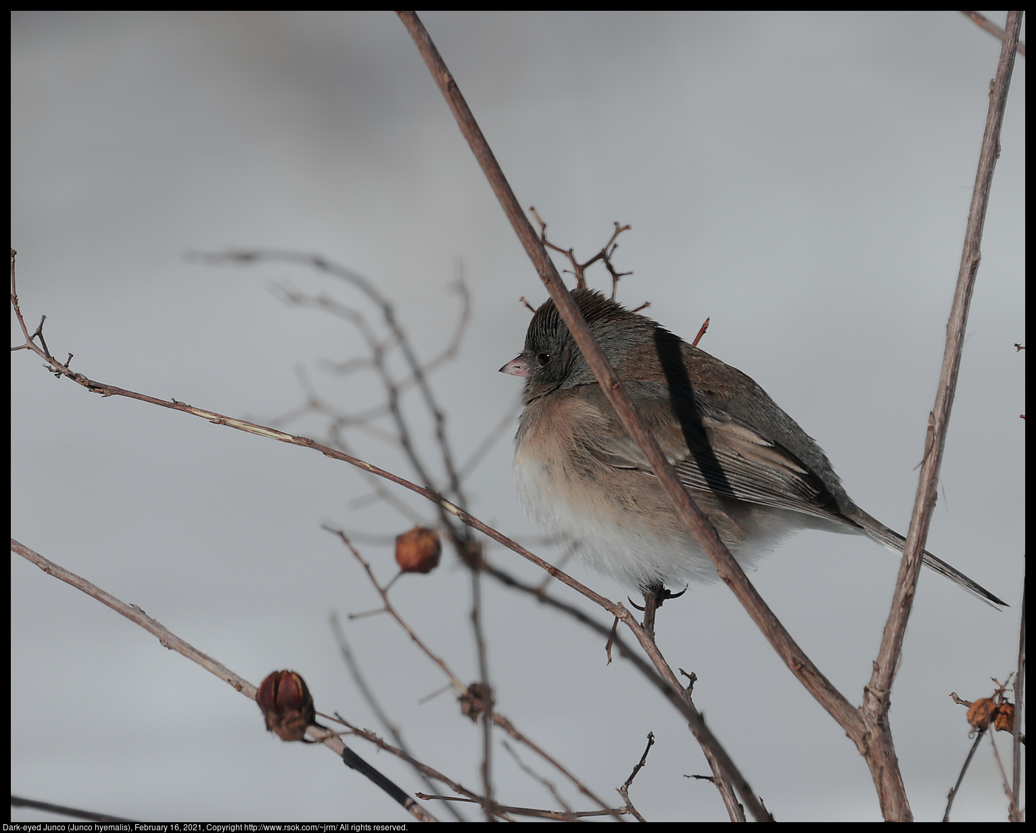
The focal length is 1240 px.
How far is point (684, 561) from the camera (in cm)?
49.9
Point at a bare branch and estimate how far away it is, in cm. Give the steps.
Location: (219, 671)
Endpoints: (11, 541), (433, 817)
Apparent size = sqrt((433 - 11)^2 + (817 - 541)^2) = 504 px
Physical size: about 13.8 cm
Depth = focal length * physical size / apparent size = 1240 * 13.8 / 504 = 34.0 cm
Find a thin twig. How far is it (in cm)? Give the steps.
Location: (932, 459)
Endpoints: (883, 813), (1014, 11)
Apparent size = sqrt((1014 - 883)^2 + (813 - 11)^2) = 813 px
Physical size: about 21.6 cm
Depth = focal length * physical size / apparent size = 1240 * 21.6 / 813 = 32.9 cm
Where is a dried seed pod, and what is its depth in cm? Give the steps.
Location: (286, 704)
Endpoints: (274, 671), (297, 740)
Apparent size = sqrt((297 - 274)^2 + (740 - 671)^2) = 73 px
Physical size: about 1.9 cm
Depth = focal length * physical size / apparent size = 1240 * 1.9 / 73 = 32.3 cm
